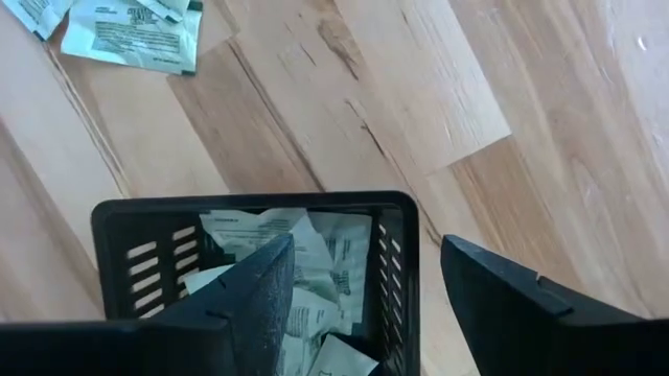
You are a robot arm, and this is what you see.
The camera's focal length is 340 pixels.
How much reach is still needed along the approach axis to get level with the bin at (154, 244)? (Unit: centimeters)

Around 2.8 cm to go.

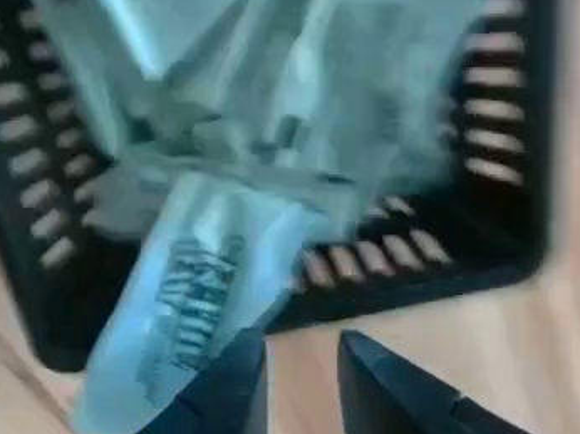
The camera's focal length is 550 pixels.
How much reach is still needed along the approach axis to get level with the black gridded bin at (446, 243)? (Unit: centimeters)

Around 2.8 cm to go.

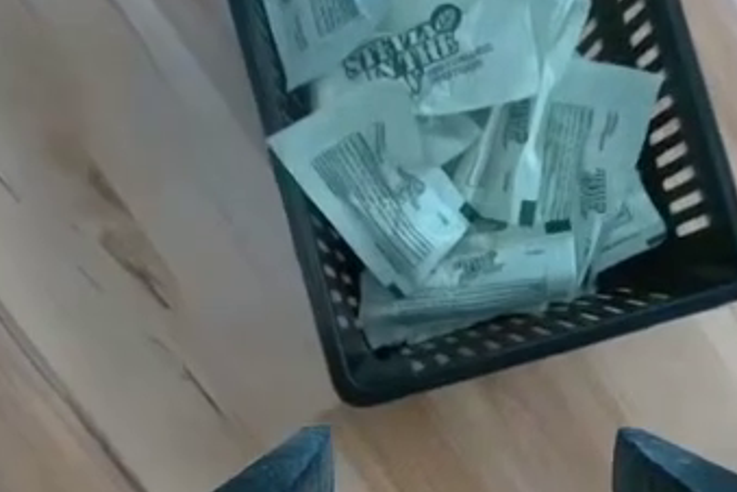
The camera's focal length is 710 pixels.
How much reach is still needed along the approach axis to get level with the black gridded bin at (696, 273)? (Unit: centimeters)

Around 9.0 cm to go.

